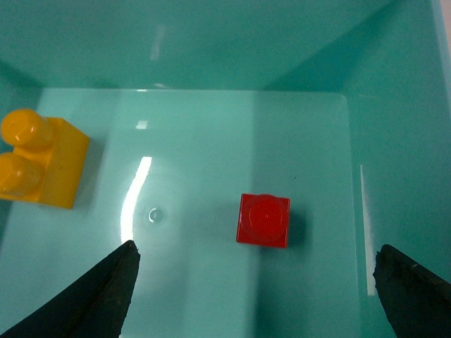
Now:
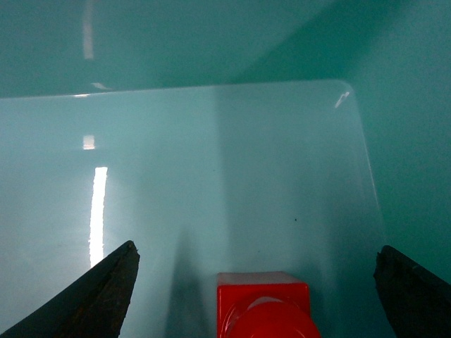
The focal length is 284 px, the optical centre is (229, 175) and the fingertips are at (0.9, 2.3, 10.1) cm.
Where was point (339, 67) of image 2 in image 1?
[337, 85]
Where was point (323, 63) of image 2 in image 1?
[326, 81]
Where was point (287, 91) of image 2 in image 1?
[302, 98]
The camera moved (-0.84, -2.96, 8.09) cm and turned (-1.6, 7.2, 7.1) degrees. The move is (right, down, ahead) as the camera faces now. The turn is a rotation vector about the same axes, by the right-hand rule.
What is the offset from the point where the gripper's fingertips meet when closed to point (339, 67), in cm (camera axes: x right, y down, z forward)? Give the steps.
Same point in image 1: (337, 85)
Lens distortion: small
Without the rotation = (337, 85) rotated by (1.6, -7.2, -7.1) degrees = (287, 69)
Shift in x = 287 - 339 = -52 px
Pixels from centre = 287 - 229 = 58 px
Depth = (focal length * move right - pixels from centre * move ahead) / shift = (284 * (-0.84) - 58 * 8.09) / (-52) = (-238.56 - 469.22) / (-52) = -707.78 / (-52) = 13.6 cm
Right of the camera = (x - centre x) * depth / focal length = (339 - 229) * 13.6 / 284 = 5.3 cm
Down from the camera = (y - centre y) * depth / focal length = (67 - 175) * 13.6 / 284 = -5.2 cm
Offset = (right, down, depth) - fingertips = (5.3, -5.2, 13.6) - (0.9, 2.3, 10.1) = (4.4, -7.5, 3.5) cm
Would closing now pinch that exact spot? no
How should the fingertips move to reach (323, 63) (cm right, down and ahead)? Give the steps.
Same point in image 1: (326, 81)
Lens distortion: small
Without the rotation = (326, 81) rotated by (1.6, -7.2, -7.1) degrees = (276, 66)
Shift in x = 276 - 323 = -47 px
Pixels from centre = 276 - 229 = 47 px
Depth = (focal length * move right - pixels from centre * move ahead) / shift = (284 * (-0.84) - 47 * 8.09) / (-47) = (-238.56 - 380.23) / (-47) = -618.79 / (-47) = 13.2 cm
Right of the camera = (x - centre x) * depth / focal length = (323 - 229) * 13.2 / 284 = 4.4 cm
Down from the camera = (y - centre y) * depth / focal length = (63 - 175) * 13.2 / 284 = -5.2 cm
Offset = (right, down, depth) - fingertips = (4.4, -5.2, 13.2) - (0.9, 2.3, 10.1) = (3.5, -7.5, 3.1) cm
Would closing now pinch that exact spot? no
